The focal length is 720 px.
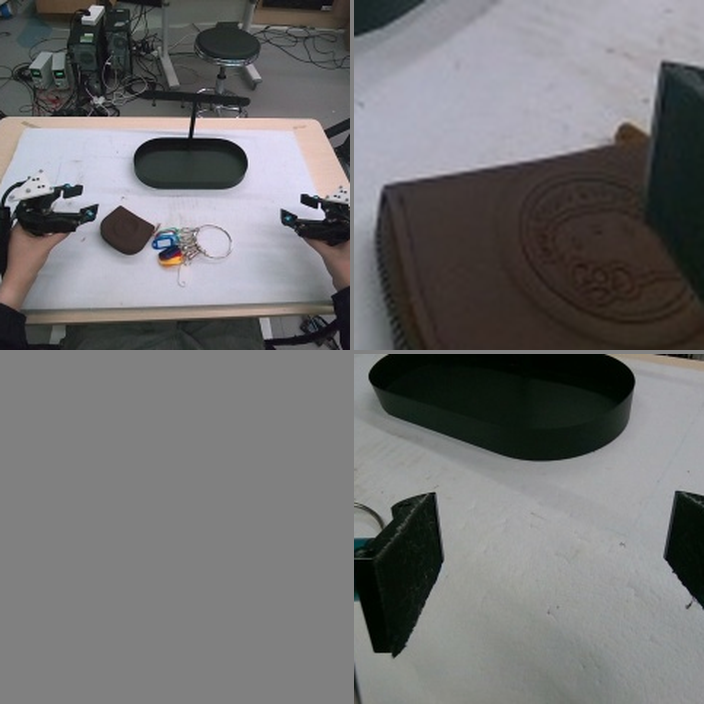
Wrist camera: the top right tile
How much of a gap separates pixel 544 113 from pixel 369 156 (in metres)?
0.07

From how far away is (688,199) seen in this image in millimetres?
106

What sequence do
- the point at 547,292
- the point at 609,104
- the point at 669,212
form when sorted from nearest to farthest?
the point at 669,212
the point at 547,292
the point at 609,104

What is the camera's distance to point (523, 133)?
264mm

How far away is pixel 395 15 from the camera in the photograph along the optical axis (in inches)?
11.42

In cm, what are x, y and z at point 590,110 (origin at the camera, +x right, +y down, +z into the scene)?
(2.2, -2.5, 28.1)

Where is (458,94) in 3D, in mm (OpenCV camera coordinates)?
(-27, -31, 271)

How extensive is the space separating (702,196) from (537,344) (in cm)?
8.6

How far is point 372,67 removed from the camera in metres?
0.27

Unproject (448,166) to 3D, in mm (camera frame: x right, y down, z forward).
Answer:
(-28, -3, 244)

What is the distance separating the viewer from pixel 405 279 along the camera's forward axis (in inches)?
7.23

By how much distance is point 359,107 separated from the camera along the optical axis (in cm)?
25.5

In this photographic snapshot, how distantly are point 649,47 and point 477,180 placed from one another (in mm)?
136

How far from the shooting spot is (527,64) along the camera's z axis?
292mm

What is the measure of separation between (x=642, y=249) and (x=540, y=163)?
40mm

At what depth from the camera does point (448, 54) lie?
0.939 feet

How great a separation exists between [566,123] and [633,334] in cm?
10.5

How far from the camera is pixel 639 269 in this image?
0.656 ft

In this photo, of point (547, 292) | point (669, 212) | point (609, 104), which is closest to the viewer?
point (669, 212)

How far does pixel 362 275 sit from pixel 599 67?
14.1 centimetres

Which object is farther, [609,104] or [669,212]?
[609,104]

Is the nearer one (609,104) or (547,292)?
(547,292)
